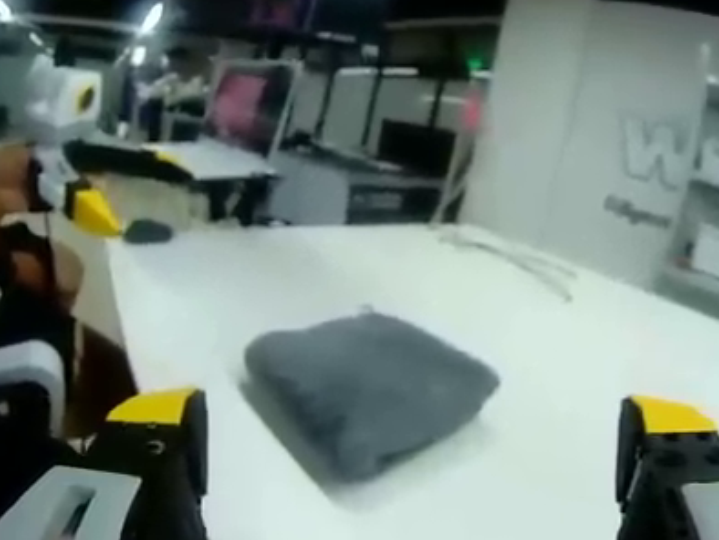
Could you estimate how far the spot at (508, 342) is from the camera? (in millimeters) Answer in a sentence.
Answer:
The spot at (508, 342) sits 556 millimeters from the camera.
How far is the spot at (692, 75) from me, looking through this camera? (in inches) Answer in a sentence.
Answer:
The depth of the spot at (692, 75) is 67.1 inches.
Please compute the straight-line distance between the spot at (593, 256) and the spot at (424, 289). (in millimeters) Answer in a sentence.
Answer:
The spot at (593, 256) and the spot at (424, 289) are 2398 millimeters apart.
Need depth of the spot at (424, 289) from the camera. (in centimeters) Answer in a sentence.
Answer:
The camera is separated from the spot at (424, 289) by 70.9 centimeters.
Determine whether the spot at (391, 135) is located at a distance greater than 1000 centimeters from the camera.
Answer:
No
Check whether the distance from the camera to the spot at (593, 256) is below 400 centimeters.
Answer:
Yes
